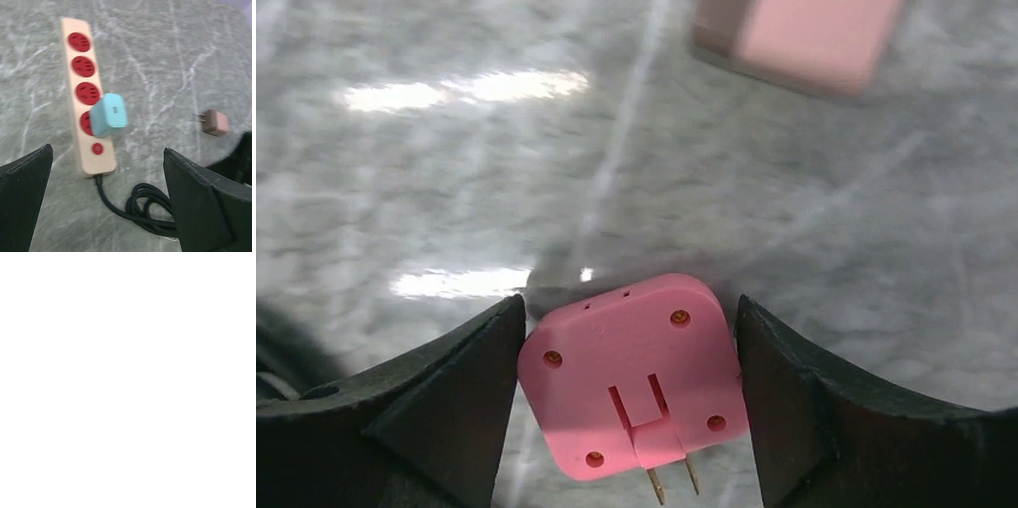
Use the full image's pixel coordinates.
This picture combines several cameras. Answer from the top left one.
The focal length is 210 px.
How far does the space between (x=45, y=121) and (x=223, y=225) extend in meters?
0.252

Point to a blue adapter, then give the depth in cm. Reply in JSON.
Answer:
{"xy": [109, 115], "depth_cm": 23.3}

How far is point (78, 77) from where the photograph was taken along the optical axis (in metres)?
0.289

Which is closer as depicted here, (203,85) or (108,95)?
(108,95)

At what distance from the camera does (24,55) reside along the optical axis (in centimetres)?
29.4

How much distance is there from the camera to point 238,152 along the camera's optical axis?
0.271 metres

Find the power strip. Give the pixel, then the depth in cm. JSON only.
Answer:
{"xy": [85, 92], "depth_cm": 28.2}

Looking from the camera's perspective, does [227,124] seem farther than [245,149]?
Yes

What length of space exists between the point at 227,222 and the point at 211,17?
672 mm

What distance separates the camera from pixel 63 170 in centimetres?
26.0

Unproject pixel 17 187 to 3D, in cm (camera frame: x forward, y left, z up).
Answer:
(9.4, 5.2, -2.9)

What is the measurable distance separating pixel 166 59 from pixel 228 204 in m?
0.410

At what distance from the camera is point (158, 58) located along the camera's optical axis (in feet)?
1.399

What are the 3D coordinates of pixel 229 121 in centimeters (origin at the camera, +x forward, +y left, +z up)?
(45.4, -22.3, 1.0)

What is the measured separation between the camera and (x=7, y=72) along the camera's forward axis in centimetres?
27.4

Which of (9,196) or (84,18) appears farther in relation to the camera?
(84,18)

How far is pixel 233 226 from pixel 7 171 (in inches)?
3.65

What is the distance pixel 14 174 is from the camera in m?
0.092

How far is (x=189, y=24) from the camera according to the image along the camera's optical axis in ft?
1.748
